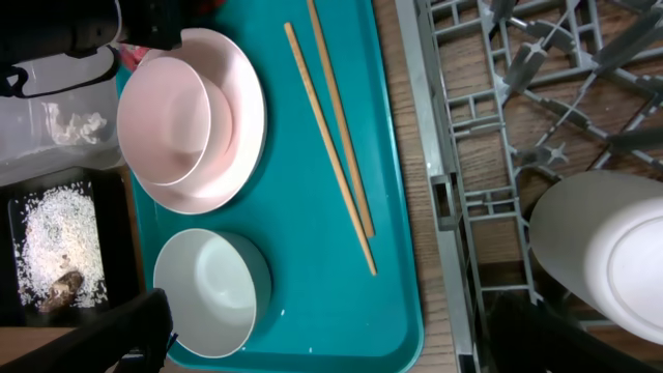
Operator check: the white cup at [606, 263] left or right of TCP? right
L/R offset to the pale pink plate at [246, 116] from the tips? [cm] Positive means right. -7.9
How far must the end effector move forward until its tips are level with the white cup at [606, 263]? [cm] 3.2
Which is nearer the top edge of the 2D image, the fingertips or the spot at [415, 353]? the fingertips
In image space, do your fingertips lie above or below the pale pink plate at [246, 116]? below
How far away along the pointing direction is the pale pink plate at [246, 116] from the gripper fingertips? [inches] 9.6
